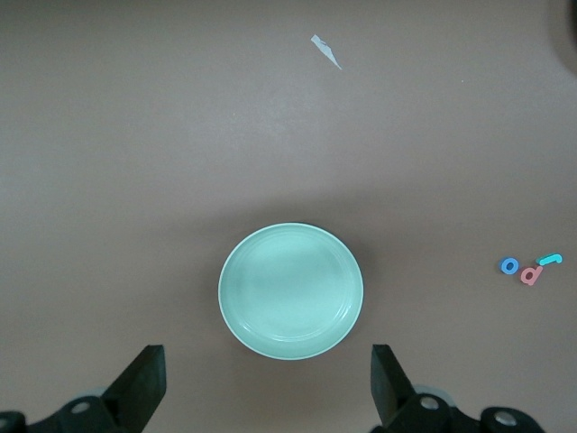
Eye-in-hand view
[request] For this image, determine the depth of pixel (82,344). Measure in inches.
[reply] Roughly 20.2 in.
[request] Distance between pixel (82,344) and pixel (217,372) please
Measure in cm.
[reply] That's roughly 20.4 cm.
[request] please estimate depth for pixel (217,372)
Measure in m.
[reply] Roughly 0.525 m from the viewpoint.
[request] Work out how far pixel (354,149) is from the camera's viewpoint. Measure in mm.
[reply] 472 mm.
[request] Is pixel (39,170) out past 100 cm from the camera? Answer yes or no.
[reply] No.
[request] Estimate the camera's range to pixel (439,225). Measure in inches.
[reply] Pixel (439,225) sits about 19.4 in away.
